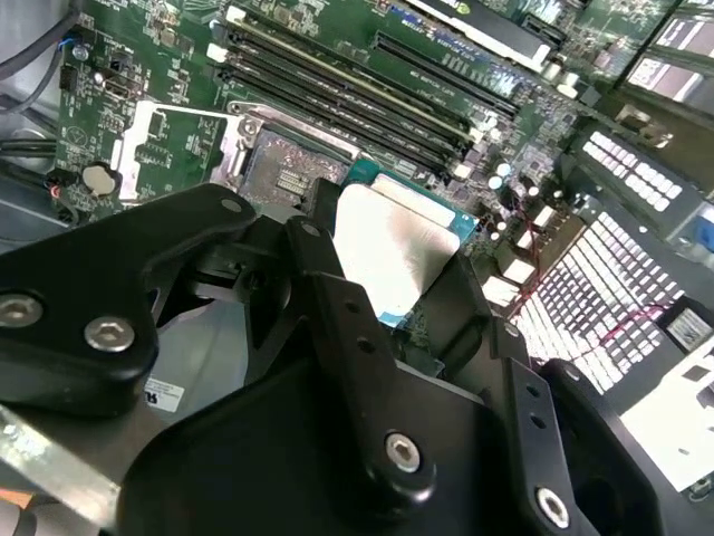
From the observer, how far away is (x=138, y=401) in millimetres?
65

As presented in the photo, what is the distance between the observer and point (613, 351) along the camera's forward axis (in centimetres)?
20.0

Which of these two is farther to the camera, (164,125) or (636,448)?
(164,125)

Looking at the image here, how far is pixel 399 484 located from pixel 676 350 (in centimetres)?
15.6

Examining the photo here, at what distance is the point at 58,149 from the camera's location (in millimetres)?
275

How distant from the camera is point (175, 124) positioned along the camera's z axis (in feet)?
0.866

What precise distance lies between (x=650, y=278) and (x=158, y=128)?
0.276 metres

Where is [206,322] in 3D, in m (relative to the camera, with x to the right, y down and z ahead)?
(-0.096, 0.036, 0.286)

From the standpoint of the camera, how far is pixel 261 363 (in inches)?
3.84

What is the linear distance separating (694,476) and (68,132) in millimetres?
666

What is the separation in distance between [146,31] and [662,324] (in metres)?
0.285

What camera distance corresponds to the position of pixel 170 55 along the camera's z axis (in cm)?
24.3

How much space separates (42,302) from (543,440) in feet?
0.273

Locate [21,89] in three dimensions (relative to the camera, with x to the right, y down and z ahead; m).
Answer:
(-0.205, -0.108, 0.269)

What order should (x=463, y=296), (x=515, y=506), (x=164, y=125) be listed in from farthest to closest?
(x=164, y=125) → (x=463, y=296) → (x=515, y=506)

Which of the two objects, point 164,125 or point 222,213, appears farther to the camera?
point 164,125

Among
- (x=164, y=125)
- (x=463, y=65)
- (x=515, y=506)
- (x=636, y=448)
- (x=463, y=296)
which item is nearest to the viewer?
(x=515, y=506)

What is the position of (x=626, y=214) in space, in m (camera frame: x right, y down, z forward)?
(0.141, -0.026, 0.228)

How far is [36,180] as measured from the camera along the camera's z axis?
302 mm

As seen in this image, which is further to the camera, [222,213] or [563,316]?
[563,316]

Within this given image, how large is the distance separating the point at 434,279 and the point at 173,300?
87 millimetres

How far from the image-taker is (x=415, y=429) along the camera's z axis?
0.217 feet

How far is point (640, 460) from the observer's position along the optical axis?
8.9 cm
